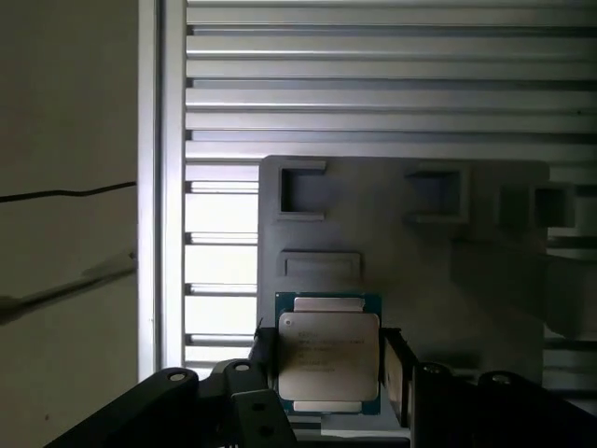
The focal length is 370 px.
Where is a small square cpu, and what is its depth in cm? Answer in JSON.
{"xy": [328, 331], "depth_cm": 15.3}
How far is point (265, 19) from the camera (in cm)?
27.8
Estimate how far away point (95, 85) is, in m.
1.09
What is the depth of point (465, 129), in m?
0.28
